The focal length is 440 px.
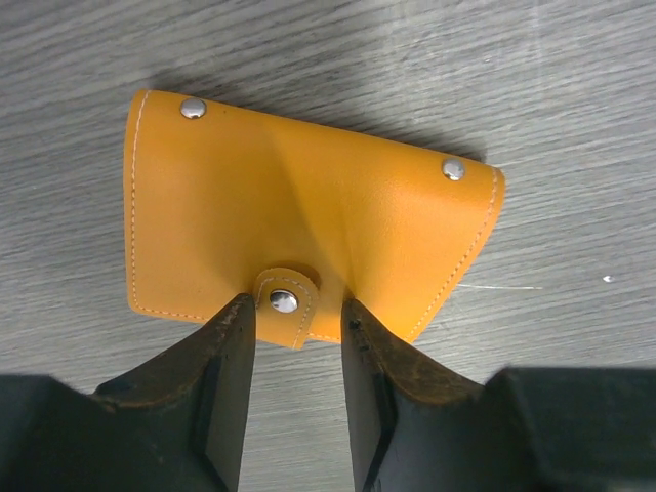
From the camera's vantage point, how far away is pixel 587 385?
34 millimetres

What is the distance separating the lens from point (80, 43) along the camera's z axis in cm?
11.5

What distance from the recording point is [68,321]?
7.05 inches

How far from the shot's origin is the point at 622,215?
0.501ft

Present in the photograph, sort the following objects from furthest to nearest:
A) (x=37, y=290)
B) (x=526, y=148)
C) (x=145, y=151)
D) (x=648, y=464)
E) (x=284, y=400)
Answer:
1. (x=284, y=400)
2. (x=37, y=290)
3. (x=526, y=148)
4. (x=145, y=151)
5. (x=648, y=464)

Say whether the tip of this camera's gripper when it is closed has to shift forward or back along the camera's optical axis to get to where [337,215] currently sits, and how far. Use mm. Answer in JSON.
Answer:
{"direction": "back", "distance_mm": 23}

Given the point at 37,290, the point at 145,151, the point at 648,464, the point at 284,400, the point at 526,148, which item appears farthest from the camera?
the point at 284,400

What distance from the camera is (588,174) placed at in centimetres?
14.3

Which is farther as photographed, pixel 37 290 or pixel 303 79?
pixel 37 290

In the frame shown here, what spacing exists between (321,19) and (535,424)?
109 millimetres

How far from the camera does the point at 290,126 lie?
118 millimetres

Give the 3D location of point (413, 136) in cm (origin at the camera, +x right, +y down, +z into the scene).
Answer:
(2.5, -3.3, 13.4)

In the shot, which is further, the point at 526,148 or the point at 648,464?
the point at 526,148

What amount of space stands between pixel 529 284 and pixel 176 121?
13.7 centimetres

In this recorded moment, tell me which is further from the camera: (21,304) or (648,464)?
(21,304)

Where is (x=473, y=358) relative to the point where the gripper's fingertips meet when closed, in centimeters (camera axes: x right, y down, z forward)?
(7.4, 3.0, 4.9)

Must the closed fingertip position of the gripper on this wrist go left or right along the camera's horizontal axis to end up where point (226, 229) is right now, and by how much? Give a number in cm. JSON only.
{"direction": "left", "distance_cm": 1.9}

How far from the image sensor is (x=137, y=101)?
0.112 metres

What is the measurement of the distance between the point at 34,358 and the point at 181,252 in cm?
11.9

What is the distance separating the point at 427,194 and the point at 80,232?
119mm

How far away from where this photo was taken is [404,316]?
149 mm

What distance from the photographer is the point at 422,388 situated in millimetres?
69

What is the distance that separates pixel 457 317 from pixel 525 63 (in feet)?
0.322

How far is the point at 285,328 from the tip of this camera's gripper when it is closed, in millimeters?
10

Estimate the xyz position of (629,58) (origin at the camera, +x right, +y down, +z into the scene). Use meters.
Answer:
(0.080, -0.050, 0.122)

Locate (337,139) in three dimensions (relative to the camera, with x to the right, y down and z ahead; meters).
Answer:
(0.002, -0.029, 0.120)

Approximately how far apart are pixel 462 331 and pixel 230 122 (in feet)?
0.421
